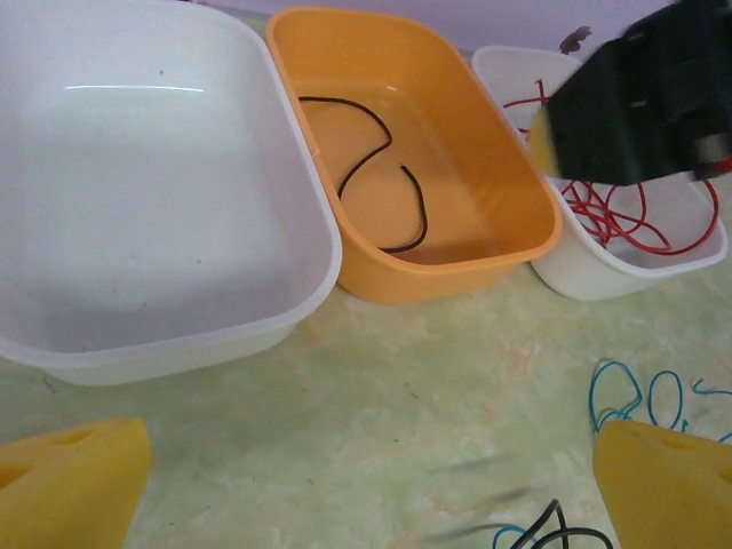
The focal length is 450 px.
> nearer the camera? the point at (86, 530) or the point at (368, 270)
the point at (86, 530)
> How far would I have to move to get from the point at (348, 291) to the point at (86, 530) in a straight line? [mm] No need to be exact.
226 mm
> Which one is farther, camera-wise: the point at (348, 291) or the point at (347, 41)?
the point at (347, 41)
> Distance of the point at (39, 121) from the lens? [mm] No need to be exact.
282 mm
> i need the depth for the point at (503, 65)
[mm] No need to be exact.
417 mm
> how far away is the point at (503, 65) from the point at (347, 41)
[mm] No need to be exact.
152 mm
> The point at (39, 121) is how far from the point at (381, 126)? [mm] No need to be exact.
247 mm
